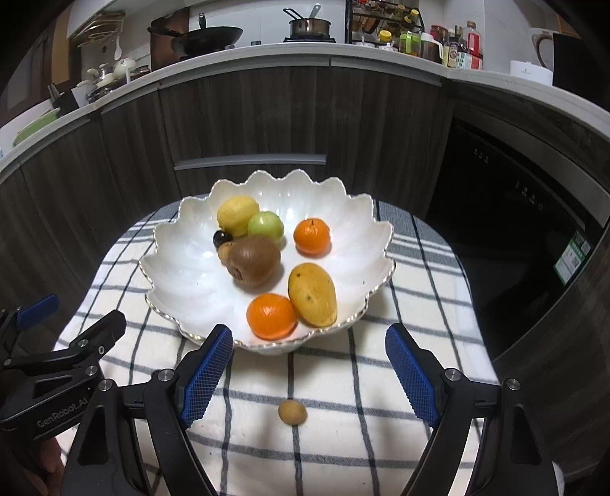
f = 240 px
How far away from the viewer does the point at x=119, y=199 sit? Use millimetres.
828

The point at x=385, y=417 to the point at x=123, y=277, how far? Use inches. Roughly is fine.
15

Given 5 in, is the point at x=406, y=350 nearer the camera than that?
yes

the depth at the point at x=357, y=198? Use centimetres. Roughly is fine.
30

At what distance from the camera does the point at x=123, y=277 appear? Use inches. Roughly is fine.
11

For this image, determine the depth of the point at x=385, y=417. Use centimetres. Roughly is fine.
17

